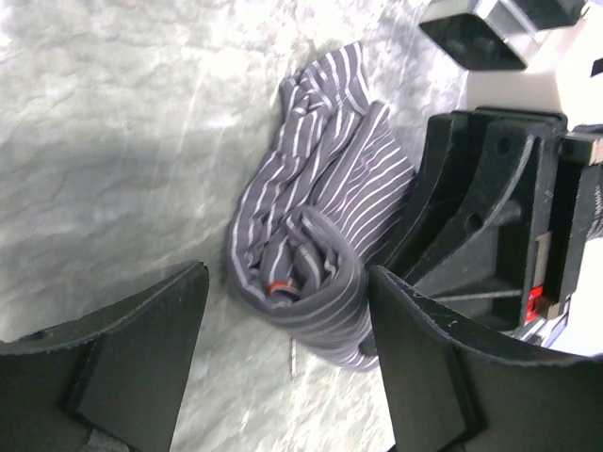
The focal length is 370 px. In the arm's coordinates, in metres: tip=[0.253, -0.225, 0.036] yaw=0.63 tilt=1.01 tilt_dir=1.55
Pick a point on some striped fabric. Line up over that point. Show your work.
Striped fabric: at (323, 201)
Going straight down, the gripper lands at: (261, 264)
Gap right in the image ~ 0.037 m
Gap up in the image ~ 0.026 m
Image right, in the arm's axes = (cos(yaw), sin(yaw)) = (cos(0.63), sin(0.63)) = (0.808, 0.589)
Image up, in the arm's axes = (-sin(yaw), cos(yaw)) = (-0.589, 0.808)
Move = gap right * image right + gap up * image up = 0.037 * (0.808, 0.589) + 0.026 * (-0.589, 0.808) = (0.015, 0.043) m
Goal = tip + move = (0.253, -0.225) + (0.015, 0.043) = (0.268, -0.182) m
Length of the move = sqrt(0.015**2 + 0.043**2) = 0.046 m
Already lined up (within 0.02 m)? 0.046 >= 0.02, so no
